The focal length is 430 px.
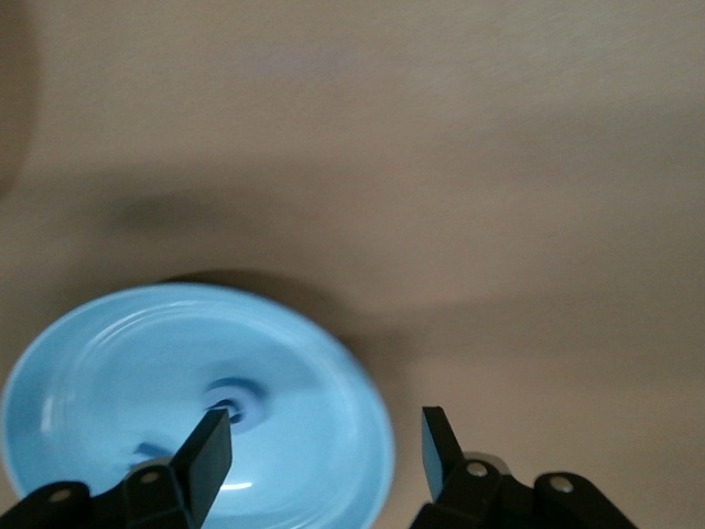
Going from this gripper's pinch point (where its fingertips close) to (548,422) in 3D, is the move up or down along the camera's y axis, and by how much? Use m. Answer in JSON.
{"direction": "down", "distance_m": 0.030}

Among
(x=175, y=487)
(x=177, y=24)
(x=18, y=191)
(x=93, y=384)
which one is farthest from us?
(x=93, y=384)

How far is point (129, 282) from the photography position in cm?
21.5

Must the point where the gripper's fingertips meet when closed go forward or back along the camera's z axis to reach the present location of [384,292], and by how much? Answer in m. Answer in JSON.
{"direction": "forward", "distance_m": 0.053}

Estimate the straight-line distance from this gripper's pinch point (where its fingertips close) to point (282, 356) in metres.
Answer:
0.063

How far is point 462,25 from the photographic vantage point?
0.178 meters

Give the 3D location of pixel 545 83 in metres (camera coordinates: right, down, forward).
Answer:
(0.084, -0.080, 0.185)

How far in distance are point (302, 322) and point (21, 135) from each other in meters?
0.154

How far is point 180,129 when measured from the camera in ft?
0.628

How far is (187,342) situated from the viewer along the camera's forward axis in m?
0.217

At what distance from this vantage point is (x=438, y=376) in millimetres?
232

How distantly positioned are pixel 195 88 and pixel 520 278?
0.177m

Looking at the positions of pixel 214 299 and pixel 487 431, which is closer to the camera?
pixel 214 299

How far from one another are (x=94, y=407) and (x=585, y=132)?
281 millimetres

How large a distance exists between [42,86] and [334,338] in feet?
0.576

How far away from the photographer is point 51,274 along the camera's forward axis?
0.700 feet

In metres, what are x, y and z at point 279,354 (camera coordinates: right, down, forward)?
(-0.039, 0.045, 0.219)

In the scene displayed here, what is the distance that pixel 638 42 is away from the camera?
180 mm

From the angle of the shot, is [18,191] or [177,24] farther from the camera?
[18,191]

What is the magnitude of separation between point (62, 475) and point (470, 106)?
0.280m

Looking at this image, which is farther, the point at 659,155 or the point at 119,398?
the point at 119,398

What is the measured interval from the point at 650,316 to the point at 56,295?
30.8 centimetres

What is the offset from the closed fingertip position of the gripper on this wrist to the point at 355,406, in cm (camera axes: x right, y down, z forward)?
(1.1, 1.5, 6.5)

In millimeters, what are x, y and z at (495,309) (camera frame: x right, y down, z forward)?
(72, 22, 220)

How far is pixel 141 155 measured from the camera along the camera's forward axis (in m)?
0.195

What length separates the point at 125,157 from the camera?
19.5 centimetres

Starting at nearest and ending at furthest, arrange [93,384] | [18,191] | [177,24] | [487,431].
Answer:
[177,24] → [18,191] → [93,384] → [487,431]
